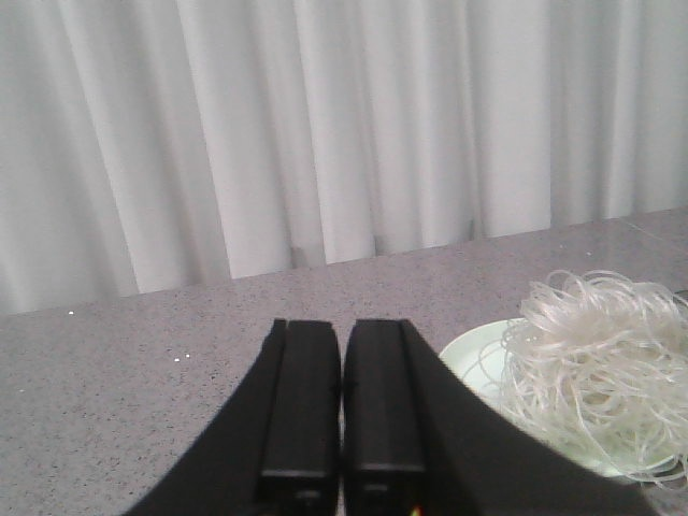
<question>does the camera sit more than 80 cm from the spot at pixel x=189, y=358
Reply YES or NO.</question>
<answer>NO</answer>
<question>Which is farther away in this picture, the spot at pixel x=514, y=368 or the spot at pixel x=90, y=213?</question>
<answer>the spot at pixel x=90, y=213</answer>
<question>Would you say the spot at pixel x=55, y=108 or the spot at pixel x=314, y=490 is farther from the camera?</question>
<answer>the spot at pixel x=55, y=108</answer>
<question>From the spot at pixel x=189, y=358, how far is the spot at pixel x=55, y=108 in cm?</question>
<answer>approx. 35.1 cm</answer>
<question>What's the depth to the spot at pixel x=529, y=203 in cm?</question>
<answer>approx. 72.7 cm</answer>
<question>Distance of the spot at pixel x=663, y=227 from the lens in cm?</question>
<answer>approx. 69.5 cm</answer>
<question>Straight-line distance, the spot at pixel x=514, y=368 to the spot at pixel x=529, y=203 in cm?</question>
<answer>approx. 40.6 cm</answer>
